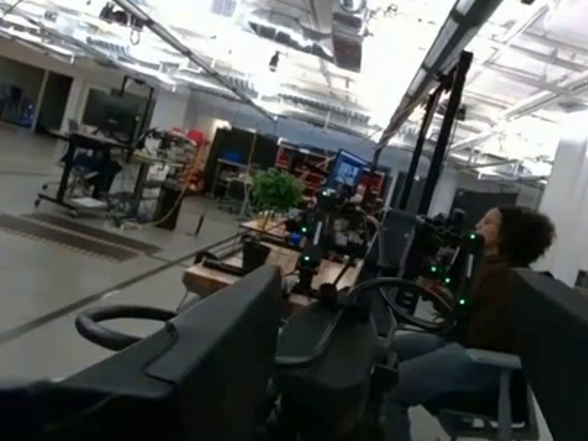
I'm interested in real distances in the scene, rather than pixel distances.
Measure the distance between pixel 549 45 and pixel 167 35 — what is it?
3964mm

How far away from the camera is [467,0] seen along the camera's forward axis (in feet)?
7.35

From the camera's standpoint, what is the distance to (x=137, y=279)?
3842 millimetres

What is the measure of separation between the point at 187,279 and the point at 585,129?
4.38 meters

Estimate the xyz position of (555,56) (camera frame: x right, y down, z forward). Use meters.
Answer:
(2.256, -1.425, 3.775)

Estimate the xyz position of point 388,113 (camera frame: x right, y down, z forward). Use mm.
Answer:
(1070, -1206, 5200)

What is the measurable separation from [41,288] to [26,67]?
137.57 inches

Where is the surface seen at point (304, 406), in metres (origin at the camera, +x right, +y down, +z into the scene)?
(0.007, 0.113, 0.291)

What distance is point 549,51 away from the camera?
3.77m

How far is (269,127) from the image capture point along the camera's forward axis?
5.54 metres

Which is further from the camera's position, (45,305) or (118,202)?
(118,202)

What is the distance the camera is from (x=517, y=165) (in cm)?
492.0

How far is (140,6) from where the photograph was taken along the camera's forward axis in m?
5.31

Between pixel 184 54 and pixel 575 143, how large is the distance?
433.8 cm

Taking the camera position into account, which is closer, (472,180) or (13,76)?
(472,180)

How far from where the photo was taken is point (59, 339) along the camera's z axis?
2721mm

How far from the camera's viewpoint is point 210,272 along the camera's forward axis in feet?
5.78

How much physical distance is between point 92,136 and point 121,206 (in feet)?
2.60

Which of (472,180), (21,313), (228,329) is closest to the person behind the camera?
(228,329)

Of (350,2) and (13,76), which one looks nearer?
(350,2)

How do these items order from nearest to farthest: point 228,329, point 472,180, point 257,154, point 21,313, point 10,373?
1. point 228,329
2. point 10,373
3. point 21,313
4. point 472,180
5. point 257,154

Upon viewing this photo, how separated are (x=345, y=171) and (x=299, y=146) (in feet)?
7.80

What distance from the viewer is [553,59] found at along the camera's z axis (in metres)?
3.82
